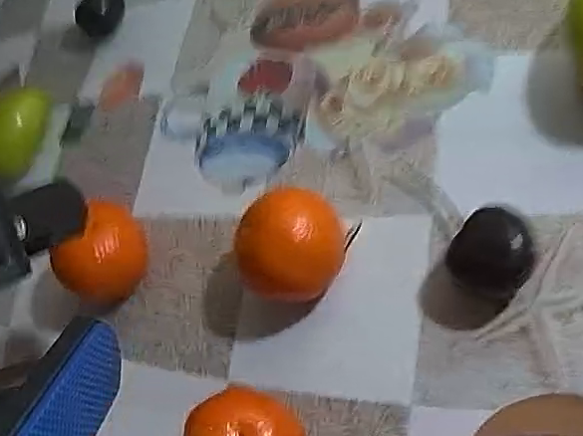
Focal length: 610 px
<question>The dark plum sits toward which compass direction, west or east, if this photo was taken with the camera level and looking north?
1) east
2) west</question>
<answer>1)</answer>
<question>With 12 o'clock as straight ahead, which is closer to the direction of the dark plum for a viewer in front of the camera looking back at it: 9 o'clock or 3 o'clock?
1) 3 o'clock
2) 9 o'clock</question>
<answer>2)</answer>
